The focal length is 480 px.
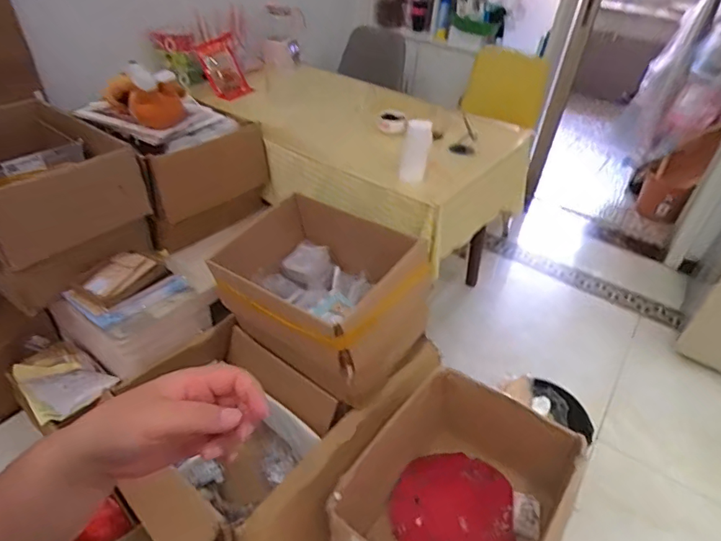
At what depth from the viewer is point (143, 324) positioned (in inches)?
52.11

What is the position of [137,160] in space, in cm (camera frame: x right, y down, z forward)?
(-61.4, -30.2, 131.7)

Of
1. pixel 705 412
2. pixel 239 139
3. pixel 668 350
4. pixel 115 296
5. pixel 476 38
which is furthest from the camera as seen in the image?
pixel 476 38

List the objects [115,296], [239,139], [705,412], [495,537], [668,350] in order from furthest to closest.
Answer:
1. [668,350]
2. [705,412]
3. [239,139]
4. [115,296]
5. [495,537]

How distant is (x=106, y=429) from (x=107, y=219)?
118.6 centimetres

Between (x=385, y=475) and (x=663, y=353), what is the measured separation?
1376 mm

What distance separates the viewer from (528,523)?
1188 millimetres

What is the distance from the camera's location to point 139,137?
1390 mm

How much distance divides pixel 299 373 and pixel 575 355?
4.146 ft

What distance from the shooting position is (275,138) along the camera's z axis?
5.173ft

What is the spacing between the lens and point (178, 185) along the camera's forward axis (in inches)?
55.85

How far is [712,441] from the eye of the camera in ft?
5.466

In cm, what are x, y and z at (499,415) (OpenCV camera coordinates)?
(36.6, 38.3, 126.4)

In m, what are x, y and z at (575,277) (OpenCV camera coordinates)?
(1.052, 0.032, 2.341)

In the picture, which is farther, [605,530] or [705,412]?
[705,412]

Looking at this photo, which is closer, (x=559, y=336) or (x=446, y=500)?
(x=446, y=500)

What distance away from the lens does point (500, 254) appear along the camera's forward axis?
2469 mm

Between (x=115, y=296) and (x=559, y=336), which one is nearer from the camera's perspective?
(x=115, y=296)

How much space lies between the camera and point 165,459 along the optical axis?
14.20 inches

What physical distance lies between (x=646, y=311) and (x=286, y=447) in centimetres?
168.1

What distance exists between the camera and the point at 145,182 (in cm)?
136.3

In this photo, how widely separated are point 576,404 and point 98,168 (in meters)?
1.489

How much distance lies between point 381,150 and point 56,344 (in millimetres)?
1302
